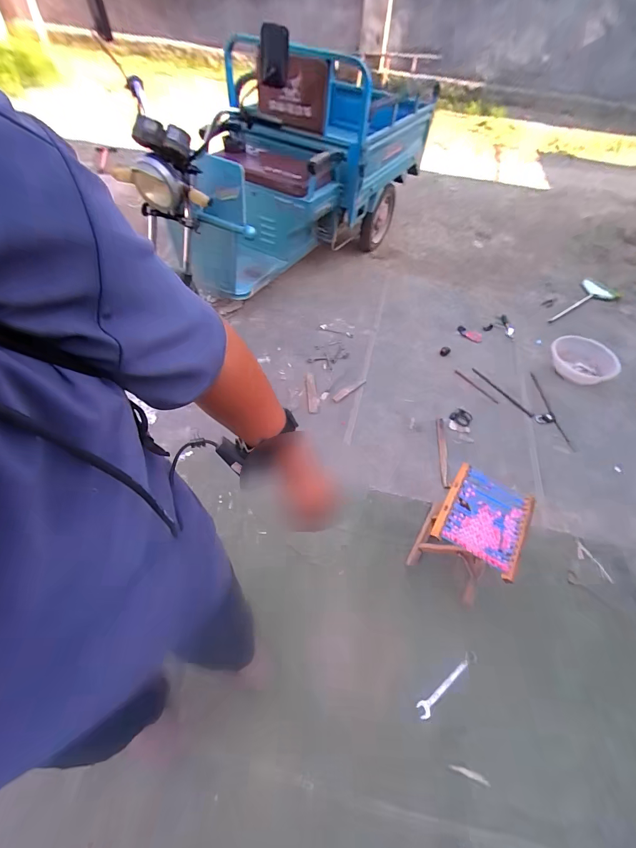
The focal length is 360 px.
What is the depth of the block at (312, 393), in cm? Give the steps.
Opposite edges: (310, 372), (314, 414)
True span parallel to the image plane ~ 20.8 cm
Span in pixels = sqrt((314 - 310)**2 + (414 - 372)**2) = 42 px
Distance = focal length * true span / span in pixels = 360 * 20.8 / 42 = 178.3 cm
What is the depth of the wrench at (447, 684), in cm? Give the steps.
Opposite edges: (471, 653), (420, 720)
True span parallel to the image plane ~ 25.0 cm
Span in pixels = sqrt((471 - 420)**2 + (720 - 653)**2) = 84 px
Distance = focal length * true span / span in pixels = 360 * 25.0 / 84 = 107.1 cm
